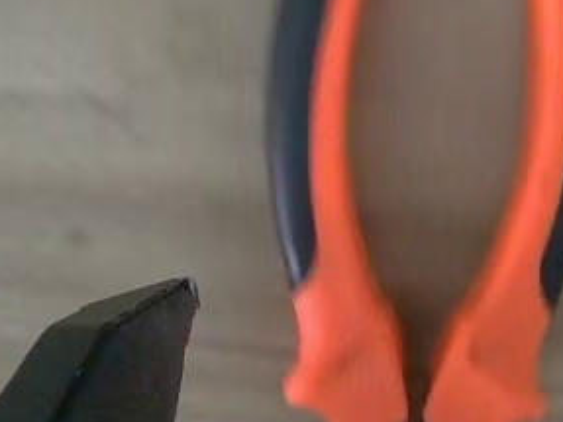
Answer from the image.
the pliers @ <509, 291> to the spot at pixel <116, 189> dist: 7 cm.
the pliers @ <509, 291> z distance from camera: 12 cm.
the spot at pixel <501, 242> depth (from camera): 12 cm.
